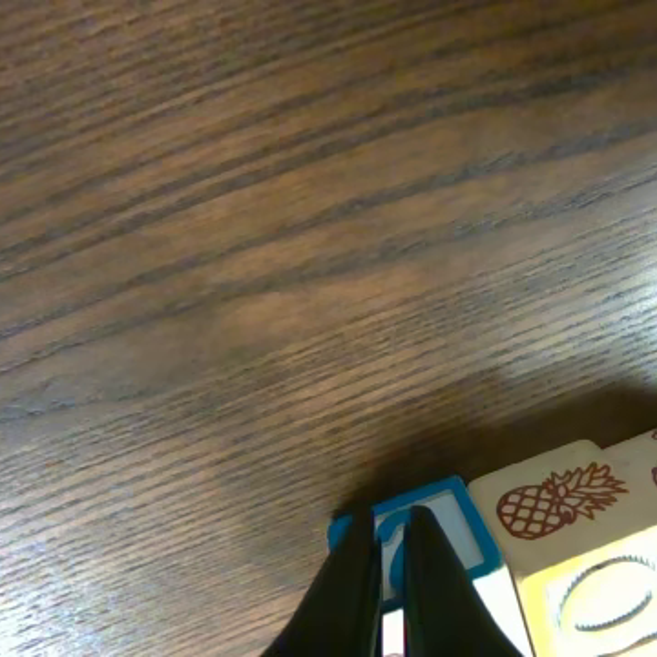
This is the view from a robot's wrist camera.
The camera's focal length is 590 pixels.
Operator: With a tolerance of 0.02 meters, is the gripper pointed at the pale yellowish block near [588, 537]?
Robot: Nope
